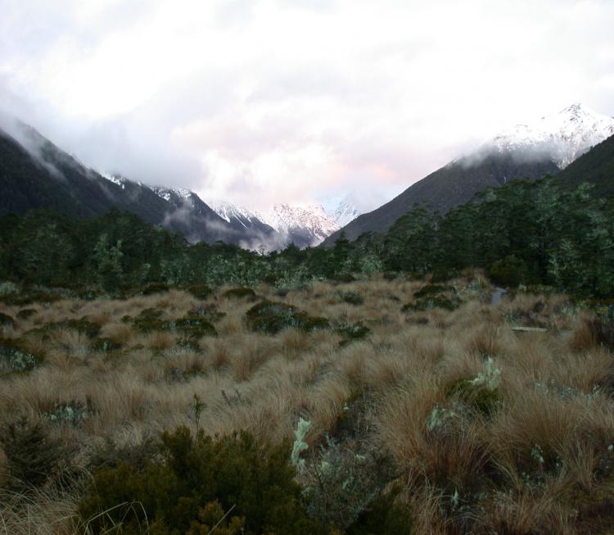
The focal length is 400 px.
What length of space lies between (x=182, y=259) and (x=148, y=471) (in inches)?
1117

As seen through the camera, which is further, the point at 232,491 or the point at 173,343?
the point at 173,343

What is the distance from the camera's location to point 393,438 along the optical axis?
2654mm

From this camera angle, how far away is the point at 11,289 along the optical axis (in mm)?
19375

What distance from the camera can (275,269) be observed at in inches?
1085

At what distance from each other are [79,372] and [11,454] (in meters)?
4.03

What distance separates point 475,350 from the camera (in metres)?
4.96

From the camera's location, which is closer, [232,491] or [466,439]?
[232,491]

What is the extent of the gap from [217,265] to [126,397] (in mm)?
19299

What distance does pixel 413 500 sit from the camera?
195cm

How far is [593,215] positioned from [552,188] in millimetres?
3033

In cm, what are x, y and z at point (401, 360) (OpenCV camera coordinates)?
(103, 100, 437)

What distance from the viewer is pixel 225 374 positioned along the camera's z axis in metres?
5.82

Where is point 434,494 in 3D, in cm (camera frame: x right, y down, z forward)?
(70, 125, 222)

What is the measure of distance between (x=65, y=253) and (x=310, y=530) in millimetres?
43037

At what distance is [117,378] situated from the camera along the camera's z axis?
17.7 ft

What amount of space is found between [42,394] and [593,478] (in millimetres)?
4903

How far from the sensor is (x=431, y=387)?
335 cm

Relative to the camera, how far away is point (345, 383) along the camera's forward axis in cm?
416

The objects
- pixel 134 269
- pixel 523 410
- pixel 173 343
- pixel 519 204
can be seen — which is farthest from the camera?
pixel 134 269

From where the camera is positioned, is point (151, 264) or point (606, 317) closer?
point (606, 317)

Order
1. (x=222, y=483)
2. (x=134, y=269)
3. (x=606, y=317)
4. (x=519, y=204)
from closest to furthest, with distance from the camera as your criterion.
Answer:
1. (x=222, y=483)
2. (x=606, y=317)
3. (x=519, y=204)
4. (x=134, y=269)

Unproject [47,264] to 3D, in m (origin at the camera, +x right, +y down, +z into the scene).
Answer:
(-20.21, -0.26, 31.39)
